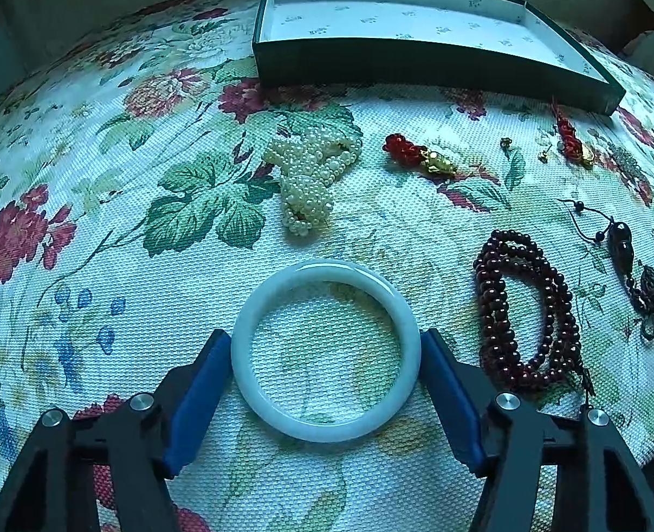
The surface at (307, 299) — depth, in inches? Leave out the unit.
5.3
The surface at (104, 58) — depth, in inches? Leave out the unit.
10.1
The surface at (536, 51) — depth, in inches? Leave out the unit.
10.3
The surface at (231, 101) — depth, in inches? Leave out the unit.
7.7
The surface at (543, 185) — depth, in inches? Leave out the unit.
6.6
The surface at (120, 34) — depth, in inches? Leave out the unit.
12.6
